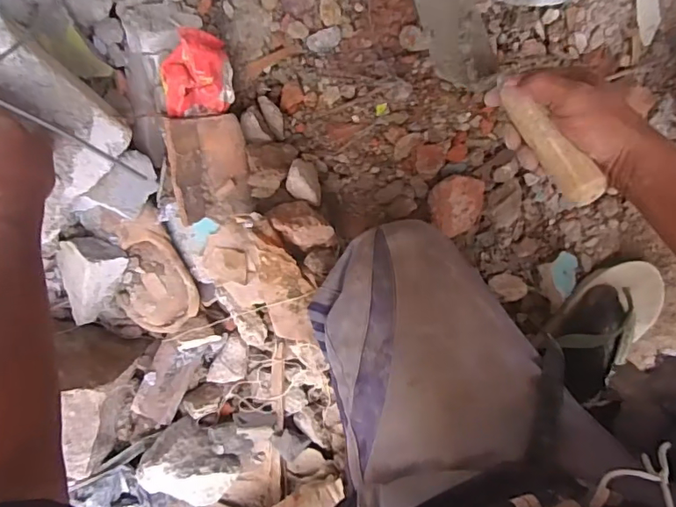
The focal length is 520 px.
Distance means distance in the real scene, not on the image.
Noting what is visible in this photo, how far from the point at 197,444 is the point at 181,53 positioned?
46.0 centimetres

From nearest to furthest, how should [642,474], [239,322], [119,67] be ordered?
[642,474]
[119,67]
[239,322]

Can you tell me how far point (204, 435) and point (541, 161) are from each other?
511 millimetres

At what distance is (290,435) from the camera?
679 millimetres

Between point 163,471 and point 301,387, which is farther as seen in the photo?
point 301,387

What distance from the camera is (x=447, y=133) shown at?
61.6cm

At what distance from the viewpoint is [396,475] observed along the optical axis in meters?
0.45

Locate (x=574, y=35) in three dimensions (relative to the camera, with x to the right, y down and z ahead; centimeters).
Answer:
(27.2, -25.0, 59.6)

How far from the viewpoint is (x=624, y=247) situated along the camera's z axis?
25.37 inches

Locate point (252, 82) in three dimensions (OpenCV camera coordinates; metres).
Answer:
(-0.101, -0.202, 0.613)

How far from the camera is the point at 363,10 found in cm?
61.4

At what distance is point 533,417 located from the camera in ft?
1.49

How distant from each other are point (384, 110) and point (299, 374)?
348 millimetres

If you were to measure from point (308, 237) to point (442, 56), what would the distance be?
0.807ft

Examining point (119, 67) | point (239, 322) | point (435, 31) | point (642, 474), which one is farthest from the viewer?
point (239, 322)

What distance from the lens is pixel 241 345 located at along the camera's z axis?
677 mm

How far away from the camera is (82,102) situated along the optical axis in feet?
1.64

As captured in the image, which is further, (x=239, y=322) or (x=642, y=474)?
(x=239, y=322)

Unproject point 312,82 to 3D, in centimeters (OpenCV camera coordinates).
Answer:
(-3.1, -20.6, 62.2)

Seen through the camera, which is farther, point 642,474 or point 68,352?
point 68,352

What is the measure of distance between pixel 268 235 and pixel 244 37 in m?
0.23

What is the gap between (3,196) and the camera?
39.1 cm

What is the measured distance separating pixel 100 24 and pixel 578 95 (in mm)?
497
